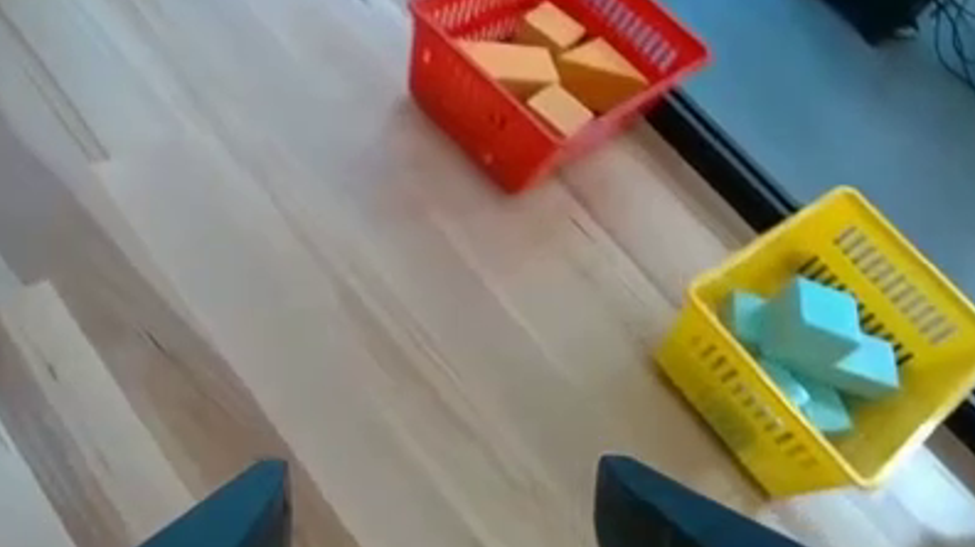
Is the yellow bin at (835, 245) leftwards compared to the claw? No.
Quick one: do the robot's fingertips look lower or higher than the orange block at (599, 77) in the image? Lower.
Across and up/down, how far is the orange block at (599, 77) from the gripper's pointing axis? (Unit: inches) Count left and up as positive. -4.6, 1.7
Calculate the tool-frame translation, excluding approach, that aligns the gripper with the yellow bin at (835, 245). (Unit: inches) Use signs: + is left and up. -9.4, -1.6
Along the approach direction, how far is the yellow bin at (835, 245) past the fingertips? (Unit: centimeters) 33.4
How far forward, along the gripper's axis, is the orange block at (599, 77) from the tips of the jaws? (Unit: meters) 0.390
